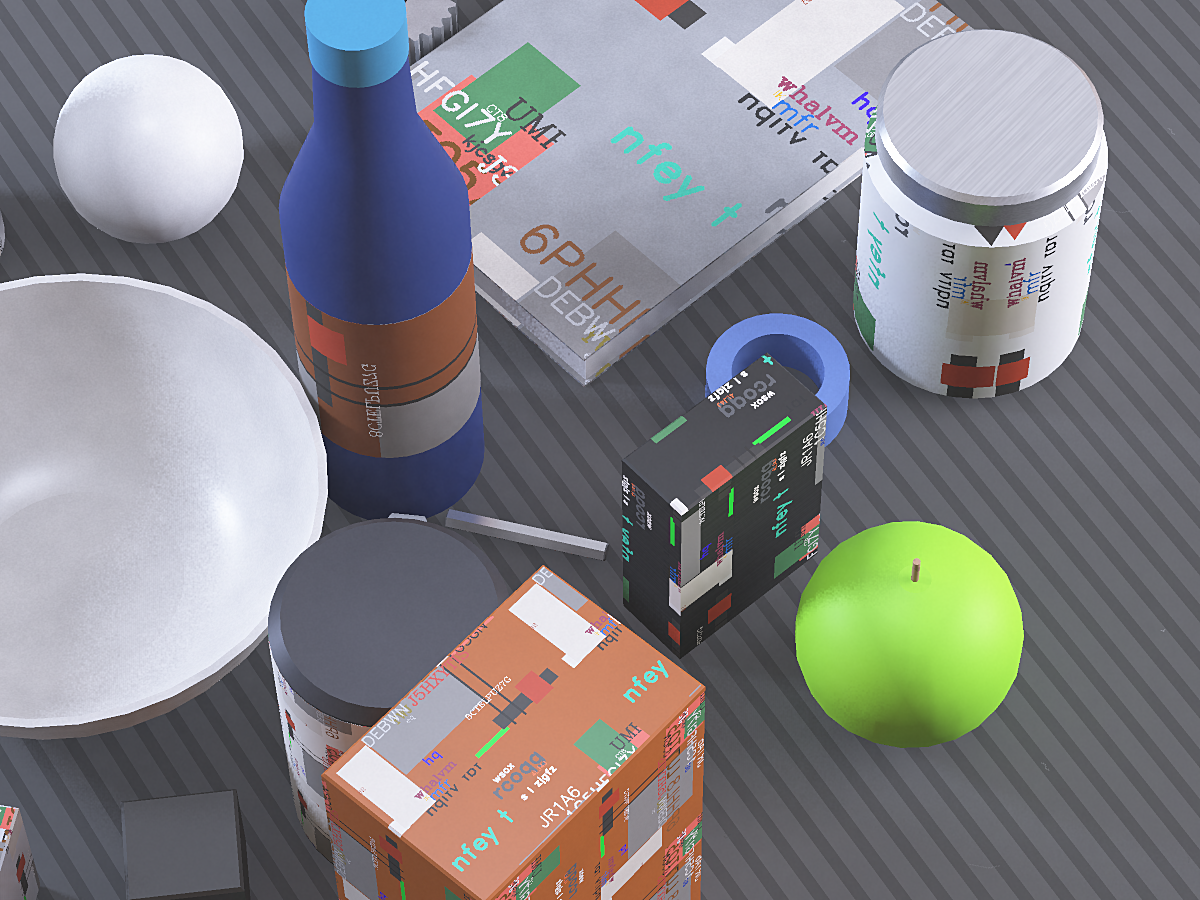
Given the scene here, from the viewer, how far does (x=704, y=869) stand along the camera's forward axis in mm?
1234

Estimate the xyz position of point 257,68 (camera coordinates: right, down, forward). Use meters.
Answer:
(-0.127, -0.141, 1.423)

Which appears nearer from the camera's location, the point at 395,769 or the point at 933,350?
the point at 395,769

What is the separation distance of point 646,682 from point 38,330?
0.323 metres

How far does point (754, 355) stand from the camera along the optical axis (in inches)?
52.61

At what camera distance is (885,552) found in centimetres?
122.3

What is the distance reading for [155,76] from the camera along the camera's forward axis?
4.382 ft

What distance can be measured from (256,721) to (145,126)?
0.702 feet

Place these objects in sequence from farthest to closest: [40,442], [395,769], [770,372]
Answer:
[40,442] > [770,372] > [395,769]

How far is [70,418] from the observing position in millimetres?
1317

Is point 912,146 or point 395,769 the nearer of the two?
point 395,769

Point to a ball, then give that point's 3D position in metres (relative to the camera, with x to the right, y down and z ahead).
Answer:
(148, 149), at (-0.156, -0.104, 1.326)

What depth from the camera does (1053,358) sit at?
1327mm

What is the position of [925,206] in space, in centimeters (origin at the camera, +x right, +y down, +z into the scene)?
(10.6, -7.9, 125.6)

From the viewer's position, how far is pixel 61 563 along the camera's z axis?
1.297 meters

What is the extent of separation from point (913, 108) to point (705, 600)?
0.576ft

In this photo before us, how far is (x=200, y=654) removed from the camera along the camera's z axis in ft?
4.156

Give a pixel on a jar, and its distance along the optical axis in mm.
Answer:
(979, 213), 1248 mm

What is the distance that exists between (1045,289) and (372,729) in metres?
0.329
